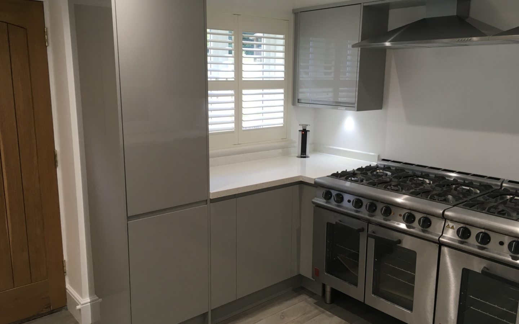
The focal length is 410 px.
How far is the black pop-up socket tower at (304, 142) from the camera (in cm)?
373.4
